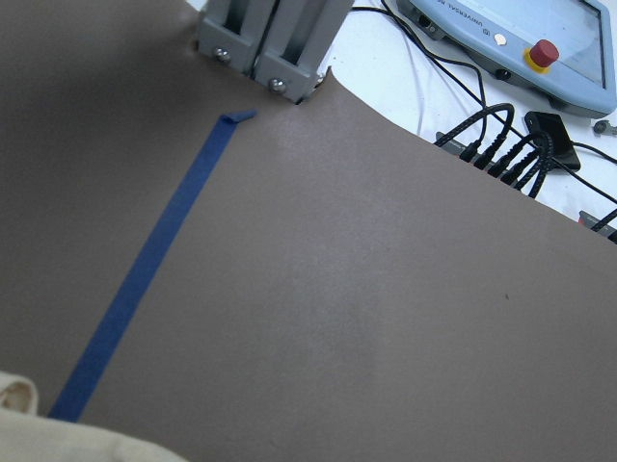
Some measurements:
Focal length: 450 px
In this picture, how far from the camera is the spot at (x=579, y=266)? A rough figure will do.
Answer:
The camera is 29 cm from the spot at (x=579, y=266).
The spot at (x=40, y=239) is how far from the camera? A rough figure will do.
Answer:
Roughly 18 cm.
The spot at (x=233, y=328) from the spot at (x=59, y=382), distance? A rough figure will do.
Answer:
Around 7 cm, point to point.
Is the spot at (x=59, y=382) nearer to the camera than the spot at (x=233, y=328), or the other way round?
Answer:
I'd say the spot at (x=59, y=382).
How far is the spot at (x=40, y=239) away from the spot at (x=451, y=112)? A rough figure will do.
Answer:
I'd say 41 cm.
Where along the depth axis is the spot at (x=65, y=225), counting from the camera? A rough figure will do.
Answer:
Roughly 19 cm.
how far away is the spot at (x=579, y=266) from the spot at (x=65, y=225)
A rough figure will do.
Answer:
Somewhere around 30 cm.
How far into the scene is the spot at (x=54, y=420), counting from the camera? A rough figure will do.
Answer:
The camera is 15 cm from the spot at (x=54, y=420).
